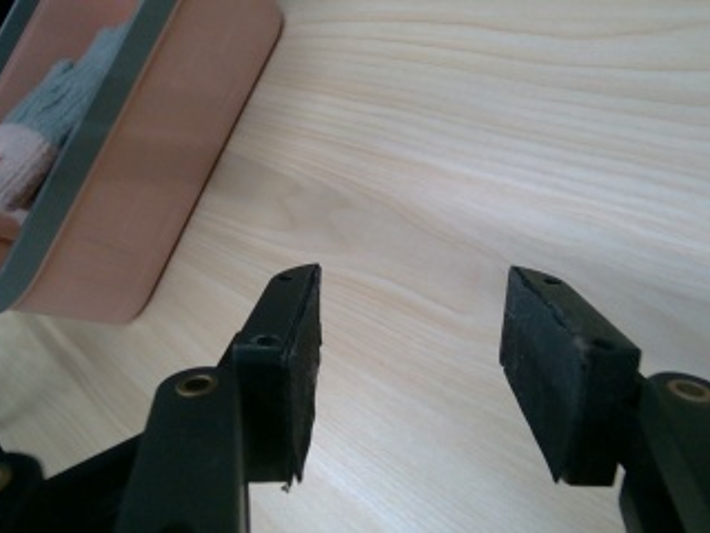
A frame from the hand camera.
Determine the distance from the bin near [96, 134] to the spot at [706, 298].

0.28m

Determine the distance from the spot at [444, 454] to the spot at [189, 240].

0.21m

Determine the distance from the spot at [265, 280] to the spot at [420, 487].

0.14m

